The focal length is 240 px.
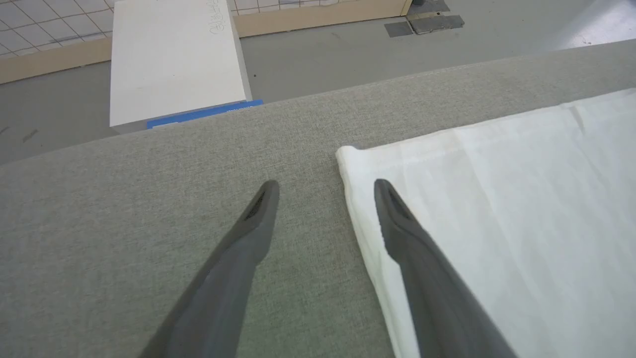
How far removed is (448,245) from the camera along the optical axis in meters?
0.138

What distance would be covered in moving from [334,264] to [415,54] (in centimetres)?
68.1

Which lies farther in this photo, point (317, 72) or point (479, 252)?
point (317, 72)

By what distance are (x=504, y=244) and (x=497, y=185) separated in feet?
0.119

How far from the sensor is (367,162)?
0.507ft

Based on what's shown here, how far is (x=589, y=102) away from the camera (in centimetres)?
18.5

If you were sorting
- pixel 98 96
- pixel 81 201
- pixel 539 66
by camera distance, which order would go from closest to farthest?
pixel 81 201
pixel 539 66
pixel 98 96

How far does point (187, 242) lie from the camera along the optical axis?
5.41 inches

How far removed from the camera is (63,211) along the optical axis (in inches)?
5.60

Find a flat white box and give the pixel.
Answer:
(173, 55)

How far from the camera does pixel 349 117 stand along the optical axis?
0.173 metres

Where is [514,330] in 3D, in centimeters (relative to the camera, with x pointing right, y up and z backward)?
(10.5, -8.5, -12.5)

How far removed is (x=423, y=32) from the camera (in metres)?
0.671

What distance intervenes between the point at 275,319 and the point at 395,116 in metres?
0.147

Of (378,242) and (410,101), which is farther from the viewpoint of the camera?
(410,101)

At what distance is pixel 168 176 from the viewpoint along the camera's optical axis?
5.97 inches

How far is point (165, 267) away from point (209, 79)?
0.371m

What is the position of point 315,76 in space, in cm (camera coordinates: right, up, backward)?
(-0.4, 24.2, -62.2)
